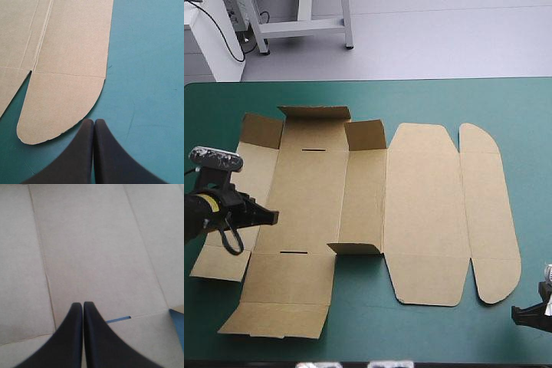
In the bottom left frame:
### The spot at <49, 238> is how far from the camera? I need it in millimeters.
311 millimeters

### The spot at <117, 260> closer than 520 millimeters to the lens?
yep

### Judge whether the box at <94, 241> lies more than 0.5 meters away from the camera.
nope

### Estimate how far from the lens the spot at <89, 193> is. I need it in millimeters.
335 millimeters

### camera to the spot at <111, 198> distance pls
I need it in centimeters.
34.0 centimeters

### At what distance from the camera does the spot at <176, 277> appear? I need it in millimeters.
317 millimeters

